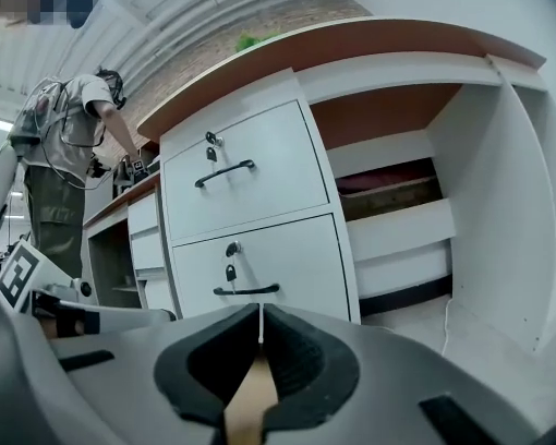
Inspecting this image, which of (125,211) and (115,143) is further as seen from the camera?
(115,143)

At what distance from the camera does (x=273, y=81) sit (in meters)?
0.236

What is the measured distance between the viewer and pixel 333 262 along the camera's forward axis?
21.3cm

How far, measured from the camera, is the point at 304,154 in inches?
8.83

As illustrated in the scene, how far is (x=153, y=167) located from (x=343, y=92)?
1.177 m

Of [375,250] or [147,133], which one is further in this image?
[375,250]

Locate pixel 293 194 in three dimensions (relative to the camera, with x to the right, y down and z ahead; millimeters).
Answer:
(22, -39, 229)

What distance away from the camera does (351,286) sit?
0.205m

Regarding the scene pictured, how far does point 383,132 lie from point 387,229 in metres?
0.356

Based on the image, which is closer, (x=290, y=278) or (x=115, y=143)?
(x=290, y=278)

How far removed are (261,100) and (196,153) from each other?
0.497ft

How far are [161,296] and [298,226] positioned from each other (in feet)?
1.882

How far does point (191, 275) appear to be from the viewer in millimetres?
272

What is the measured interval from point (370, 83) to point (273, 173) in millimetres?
230

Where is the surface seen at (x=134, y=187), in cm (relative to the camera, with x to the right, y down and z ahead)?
(-51.3, -12.7, 46.0)

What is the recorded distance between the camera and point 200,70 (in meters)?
0.974

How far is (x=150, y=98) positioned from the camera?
1.120m

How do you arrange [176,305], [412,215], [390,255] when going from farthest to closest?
1. [390,255]
2. [412,215]
3. [176,305]

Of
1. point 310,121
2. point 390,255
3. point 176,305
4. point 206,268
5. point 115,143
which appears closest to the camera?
point 310,121

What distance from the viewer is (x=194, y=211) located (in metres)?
0.272

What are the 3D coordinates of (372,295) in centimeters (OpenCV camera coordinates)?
(41.9, 31.8, 65.3)

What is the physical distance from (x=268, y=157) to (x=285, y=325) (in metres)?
0.221

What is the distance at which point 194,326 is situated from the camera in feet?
0.222
